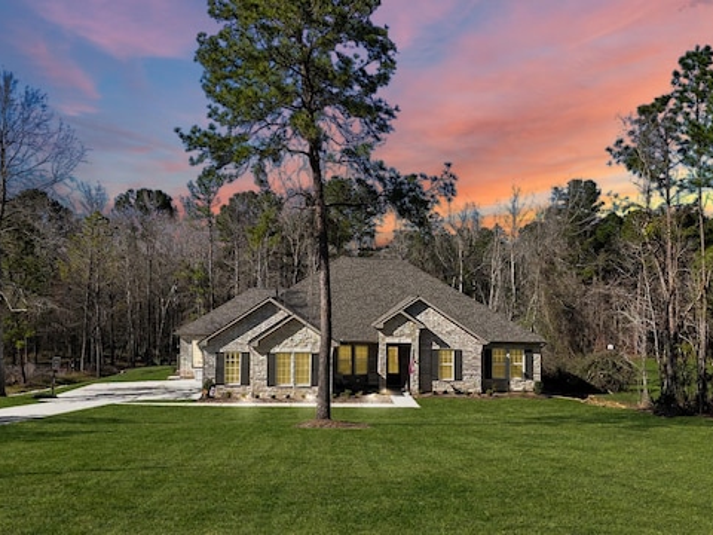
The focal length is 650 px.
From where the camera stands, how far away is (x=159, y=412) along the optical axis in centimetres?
2380

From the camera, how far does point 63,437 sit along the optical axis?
16686 millimetres

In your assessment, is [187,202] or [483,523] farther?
[187,202]

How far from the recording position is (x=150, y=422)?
20344 millimetres

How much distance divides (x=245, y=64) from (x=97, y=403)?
1570 centimetres

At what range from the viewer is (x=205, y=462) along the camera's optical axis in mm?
12985

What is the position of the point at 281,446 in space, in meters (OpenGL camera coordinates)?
(-1.78, -4.24, -15.44)

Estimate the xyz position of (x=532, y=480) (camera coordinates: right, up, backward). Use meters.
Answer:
(3.16, -3.82, -11.70)

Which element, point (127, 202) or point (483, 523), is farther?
point (127, 202)

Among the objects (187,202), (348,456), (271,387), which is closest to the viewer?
(348,456)

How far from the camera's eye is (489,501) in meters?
10.0

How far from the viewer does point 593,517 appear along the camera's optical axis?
363 inches

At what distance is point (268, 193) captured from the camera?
20462mm

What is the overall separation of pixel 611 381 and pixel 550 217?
90.8 ft

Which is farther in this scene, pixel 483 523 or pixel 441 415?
pixel 441 415

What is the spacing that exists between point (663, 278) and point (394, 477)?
61.4 ft

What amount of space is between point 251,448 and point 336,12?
12.2 meters

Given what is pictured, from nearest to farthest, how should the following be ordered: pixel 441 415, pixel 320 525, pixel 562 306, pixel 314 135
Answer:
1. pixel 320 525
2. pixel 314 135
3. pixel 441 415
4. pixel 562 306

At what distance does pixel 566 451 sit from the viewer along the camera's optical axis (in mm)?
15293

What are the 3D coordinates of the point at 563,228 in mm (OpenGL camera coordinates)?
(17154, 3260, -54041)

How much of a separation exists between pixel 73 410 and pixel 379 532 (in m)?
18.8

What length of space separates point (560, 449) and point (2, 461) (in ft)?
40.0

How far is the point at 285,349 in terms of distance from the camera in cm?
3054
